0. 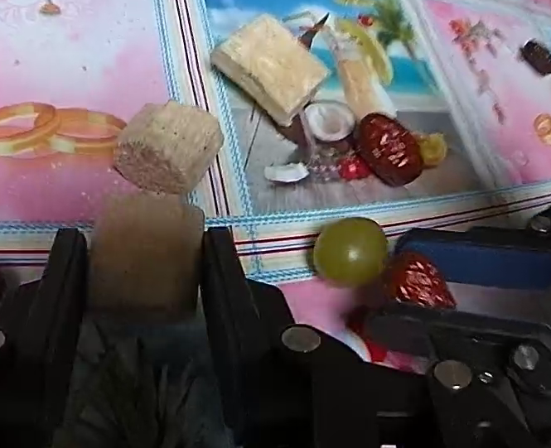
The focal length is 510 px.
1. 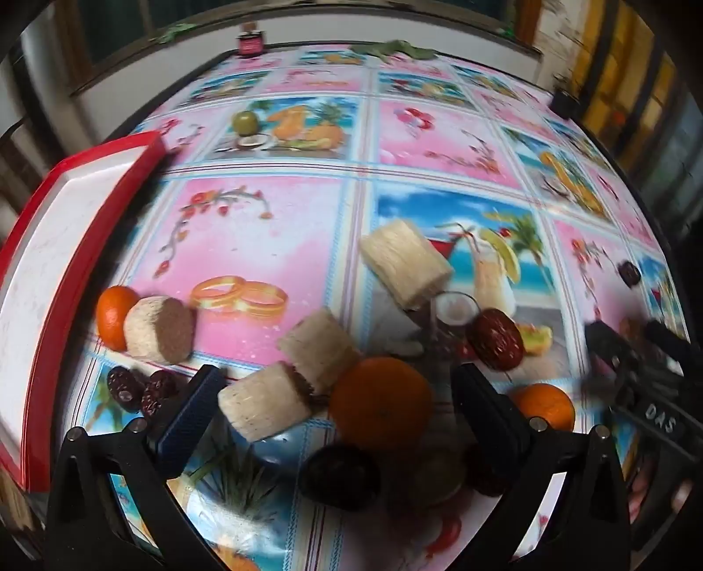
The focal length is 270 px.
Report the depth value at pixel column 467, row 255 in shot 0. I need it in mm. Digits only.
157
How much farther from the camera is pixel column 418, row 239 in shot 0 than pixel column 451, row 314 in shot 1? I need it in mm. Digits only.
36
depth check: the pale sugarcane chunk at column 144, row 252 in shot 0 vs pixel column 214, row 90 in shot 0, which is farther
pixel column 214, row 90 in shot 0
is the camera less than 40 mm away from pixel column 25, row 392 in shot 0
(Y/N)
N
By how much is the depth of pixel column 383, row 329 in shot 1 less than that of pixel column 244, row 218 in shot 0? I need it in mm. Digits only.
50
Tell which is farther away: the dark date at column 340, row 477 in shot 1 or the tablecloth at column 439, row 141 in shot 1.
tablecloth
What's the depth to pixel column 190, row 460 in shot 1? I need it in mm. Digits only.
90
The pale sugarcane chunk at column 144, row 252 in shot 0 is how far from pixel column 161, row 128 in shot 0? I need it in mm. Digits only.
45
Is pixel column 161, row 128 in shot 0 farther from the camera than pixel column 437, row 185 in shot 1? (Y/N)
N
